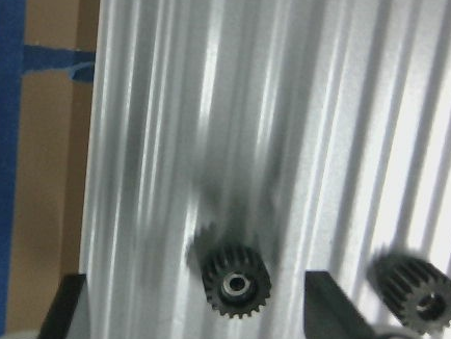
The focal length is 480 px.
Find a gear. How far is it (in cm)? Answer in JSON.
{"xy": [236, 278], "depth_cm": 15.9}
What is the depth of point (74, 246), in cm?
16.7
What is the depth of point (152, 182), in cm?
16.1
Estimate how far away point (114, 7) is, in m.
0.145
